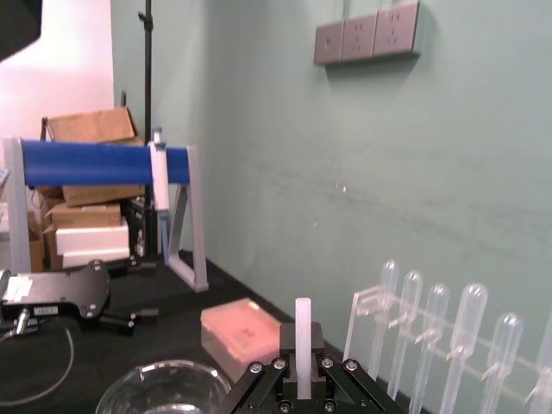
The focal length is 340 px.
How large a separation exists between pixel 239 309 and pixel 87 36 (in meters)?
2.40

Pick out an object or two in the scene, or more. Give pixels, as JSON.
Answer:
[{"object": "rod", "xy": [304, 328]}]

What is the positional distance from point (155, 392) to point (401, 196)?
58.8 cm

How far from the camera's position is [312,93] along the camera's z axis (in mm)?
879

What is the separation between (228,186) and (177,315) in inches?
28.75

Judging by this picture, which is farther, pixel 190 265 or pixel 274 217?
pixel 274 217

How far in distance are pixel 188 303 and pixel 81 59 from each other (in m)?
2.25

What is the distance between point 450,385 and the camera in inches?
9.30

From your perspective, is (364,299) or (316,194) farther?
(316,194)

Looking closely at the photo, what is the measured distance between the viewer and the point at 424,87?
0.65 m

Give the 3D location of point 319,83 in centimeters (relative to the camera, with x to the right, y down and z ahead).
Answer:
(10.2, -32.7, 85.7)

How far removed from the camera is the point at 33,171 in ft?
1.61

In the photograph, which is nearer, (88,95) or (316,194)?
(316,194)

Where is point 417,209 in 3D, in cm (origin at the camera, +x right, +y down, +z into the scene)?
(28.0, -0.7, 68.4)

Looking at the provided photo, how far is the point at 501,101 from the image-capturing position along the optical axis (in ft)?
1.81

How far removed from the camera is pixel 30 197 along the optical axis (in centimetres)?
214.0

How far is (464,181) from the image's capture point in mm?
610

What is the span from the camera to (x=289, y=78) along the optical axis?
37.06 inches
